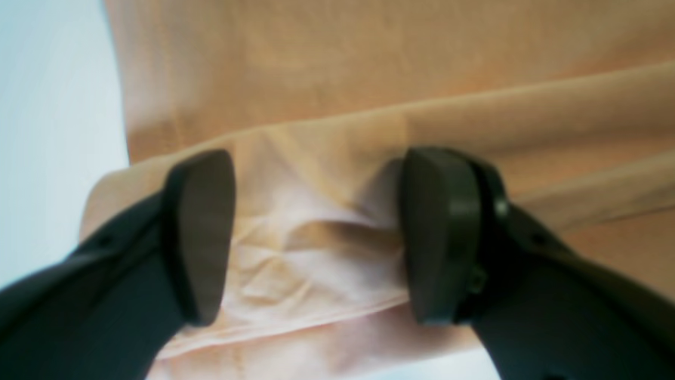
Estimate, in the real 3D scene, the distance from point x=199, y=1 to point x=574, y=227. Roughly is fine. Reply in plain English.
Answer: I'd say 121 millimetres.
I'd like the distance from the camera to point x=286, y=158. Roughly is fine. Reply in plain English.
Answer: Looks like 108 millimetres.
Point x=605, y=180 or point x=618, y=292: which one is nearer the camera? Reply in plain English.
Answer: It's point x=618, y=292.
